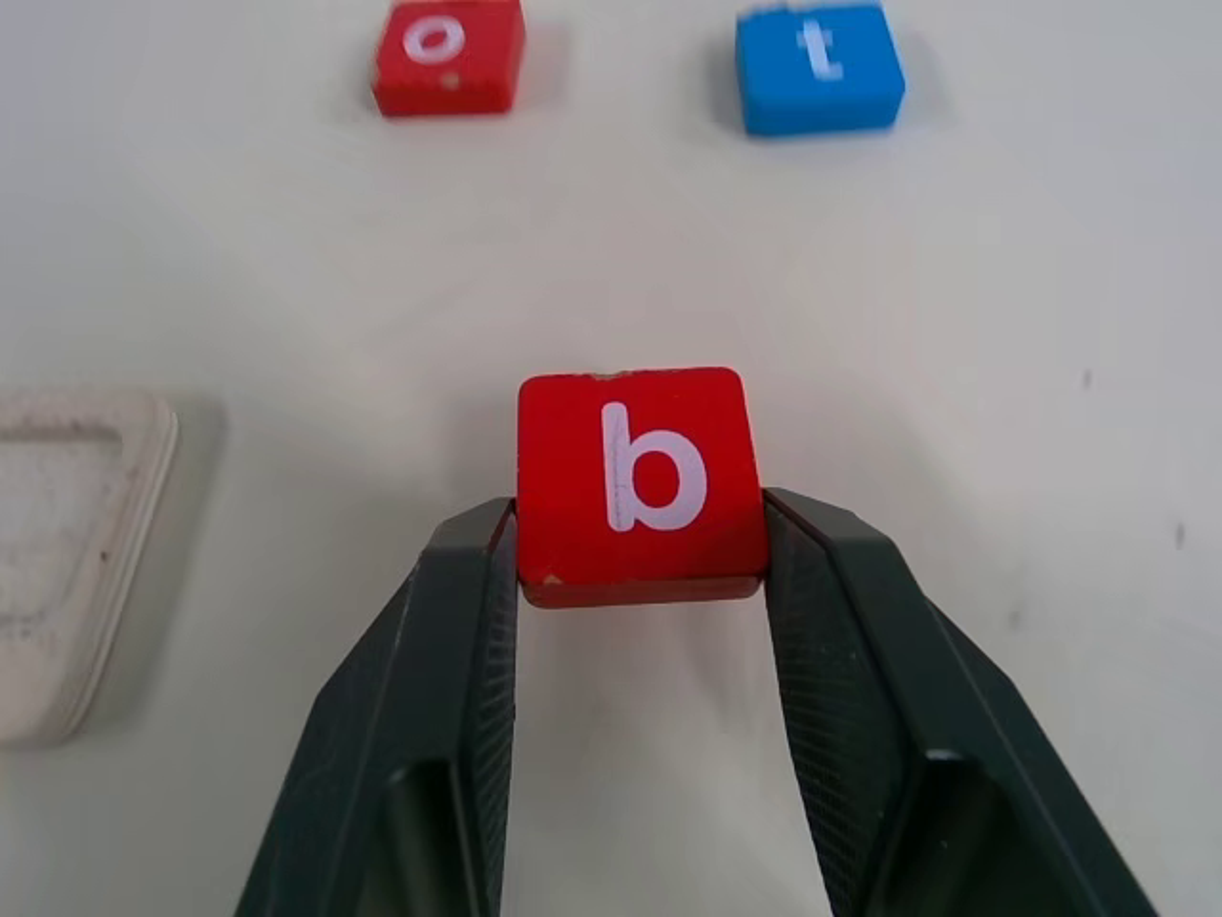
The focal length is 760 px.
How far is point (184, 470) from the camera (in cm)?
13.2
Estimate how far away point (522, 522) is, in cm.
9.7
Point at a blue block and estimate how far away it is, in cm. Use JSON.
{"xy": [821, 71], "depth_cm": 14.9}
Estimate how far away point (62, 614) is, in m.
0.120
